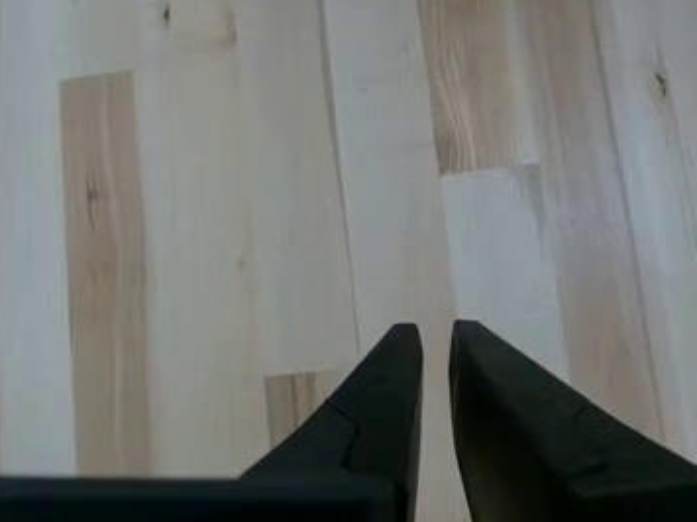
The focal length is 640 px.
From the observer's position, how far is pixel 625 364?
26.0 cm

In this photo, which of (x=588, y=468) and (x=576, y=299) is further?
(x=576, y=299)

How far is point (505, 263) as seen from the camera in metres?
0.271

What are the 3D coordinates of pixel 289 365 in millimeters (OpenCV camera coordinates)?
(-25, 45, 279)

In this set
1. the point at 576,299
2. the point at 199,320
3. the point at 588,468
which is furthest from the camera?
the point at 199,320

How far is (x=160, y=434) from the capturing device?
0.933 feet

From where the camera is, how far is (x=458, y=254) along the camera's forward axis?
0.899 ft

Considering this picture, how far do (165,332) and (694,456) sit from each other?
0.750 feet

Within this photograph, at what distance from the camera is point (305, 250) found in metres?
0.284

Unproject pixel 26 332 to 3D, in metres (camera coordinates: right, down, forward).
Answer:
(-0.148, 0.033, 0.297)

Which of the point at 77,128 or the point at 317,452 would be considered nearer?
the point at 317,452

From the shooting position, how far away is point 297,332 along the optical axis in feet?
0.920

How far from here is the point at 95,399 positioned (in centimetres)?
29.0

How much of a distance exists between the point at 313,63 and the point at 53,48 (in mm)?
129

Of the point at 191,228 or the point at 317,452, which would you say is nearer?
the point at 317,452

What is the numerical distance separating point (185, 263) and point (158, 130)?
0.065 metres

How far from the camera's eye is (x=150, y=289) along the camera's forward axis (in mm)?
292

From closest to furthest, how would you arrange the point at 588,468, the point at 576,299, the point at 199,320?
the point at 588,468 → the point at 576,299 → the point at 199,320

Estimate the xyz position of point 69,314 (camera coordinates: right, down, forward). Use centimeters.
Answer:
(-12.7, 2.5, 29.5)

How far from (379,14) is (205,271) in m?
0.142

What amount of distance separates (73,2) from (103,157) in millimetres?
81

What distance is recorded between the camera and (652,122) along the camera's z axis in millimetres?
268

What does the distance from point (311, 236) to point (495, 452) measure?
0.209 metres
